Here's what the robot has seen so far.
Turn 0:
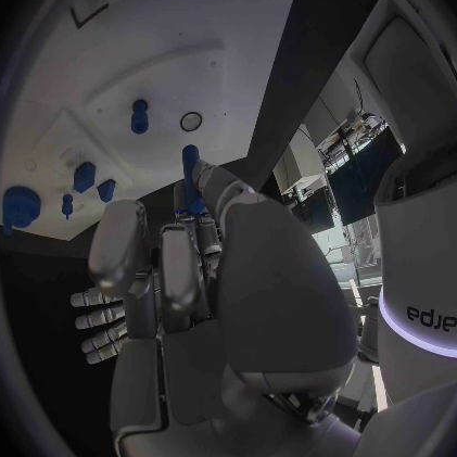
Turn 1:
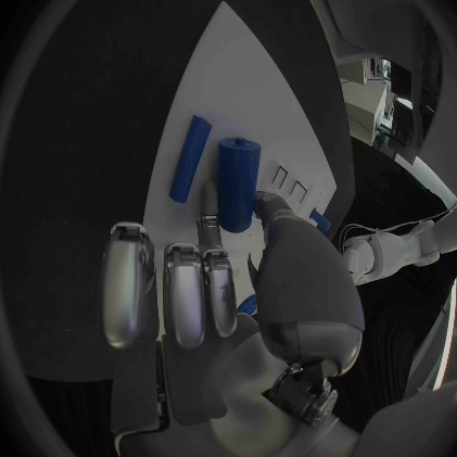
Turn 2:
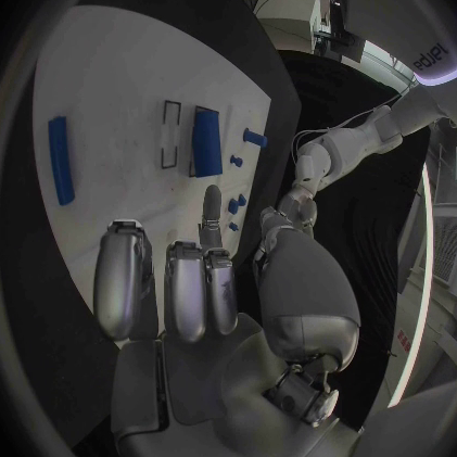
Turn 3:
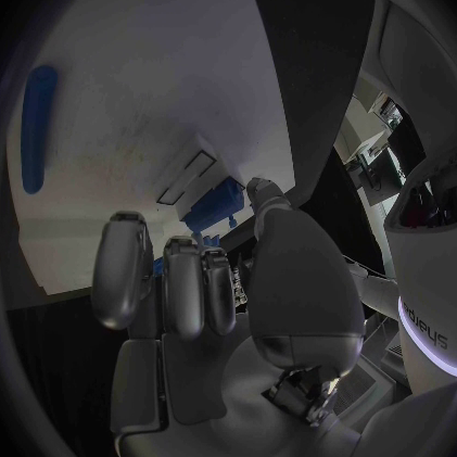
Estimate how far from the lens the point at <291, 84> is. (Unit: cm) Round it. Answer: 8 cm.
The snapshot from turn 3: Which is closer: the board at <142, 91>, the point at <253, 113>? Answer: The board at <142, 91>.
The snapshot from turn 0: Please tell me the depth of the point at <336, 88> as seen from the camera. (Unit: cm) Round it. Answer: 56 cm.
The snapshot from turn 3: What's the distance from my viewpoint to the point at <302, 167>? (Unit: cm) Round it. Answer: 24 cm.
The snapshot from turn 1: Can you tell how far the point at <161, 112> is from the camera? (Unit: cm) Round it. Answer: 8 cm.
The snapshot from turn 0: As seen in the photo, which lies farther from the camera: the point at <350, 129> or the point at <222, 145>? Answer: The point at <350, 129>.
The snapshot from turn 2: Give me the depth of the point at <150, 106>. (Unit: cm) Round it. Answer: 11 cm.
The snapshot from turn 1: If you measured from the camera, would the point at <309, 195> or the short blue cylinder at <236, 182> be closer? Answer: The short blue cylinder at <236, 182>.
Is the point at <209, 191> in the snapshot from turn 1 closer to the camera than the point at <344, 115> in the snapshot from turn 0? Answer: Yes.
